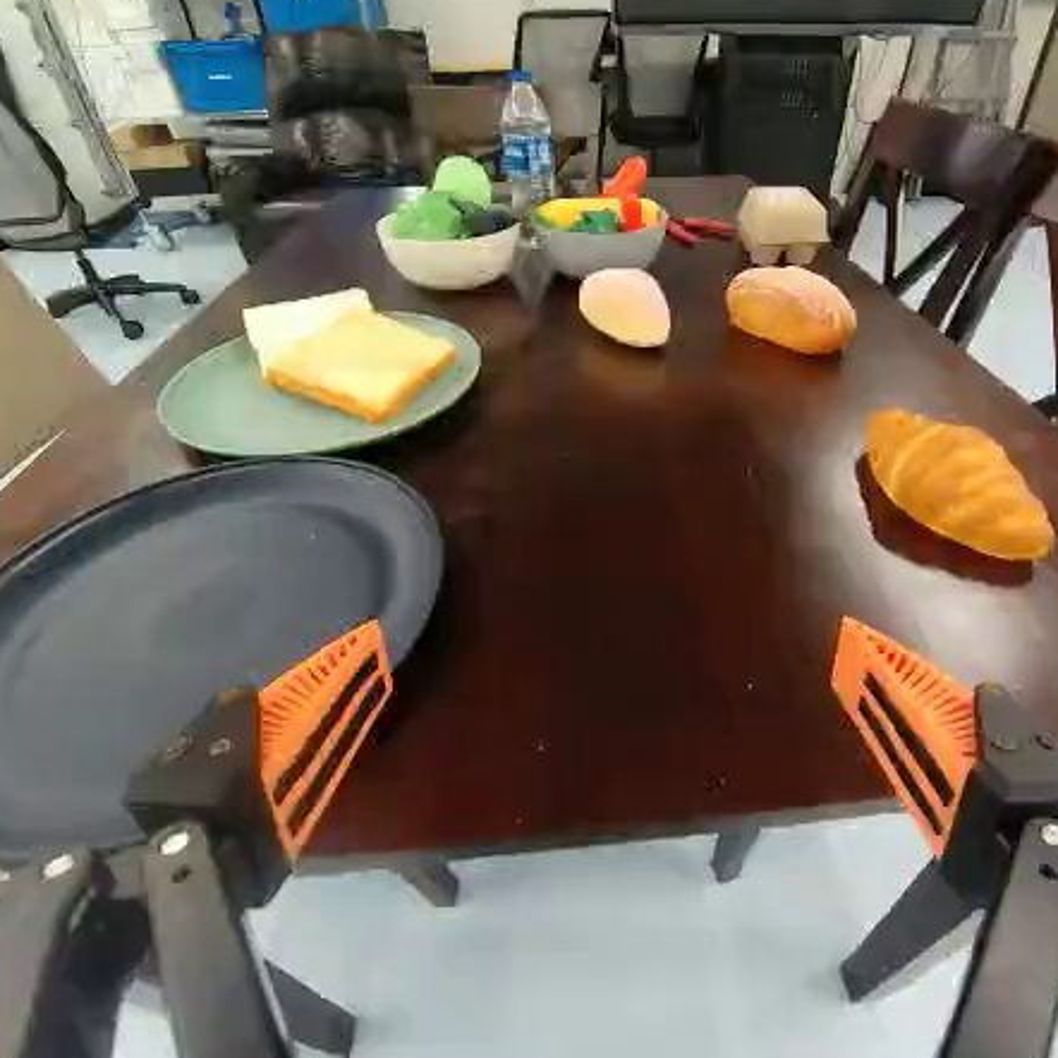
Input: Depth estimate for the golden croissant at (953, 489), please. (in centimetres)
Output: about 34.0 centimetres
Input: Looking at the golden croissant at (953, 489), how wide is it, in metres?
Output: about 0.066 metres
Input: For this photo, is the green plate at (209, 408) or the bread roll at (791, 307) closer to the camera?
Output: the green plate
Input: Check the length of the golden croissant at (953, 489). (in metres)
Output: about 0.139 metres
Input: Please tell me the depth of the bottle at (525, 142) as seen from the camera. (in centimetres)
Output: about 65.3 centimetres
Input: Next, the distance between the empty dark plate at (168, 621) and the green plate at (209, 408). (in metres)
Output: about 0.215 metres
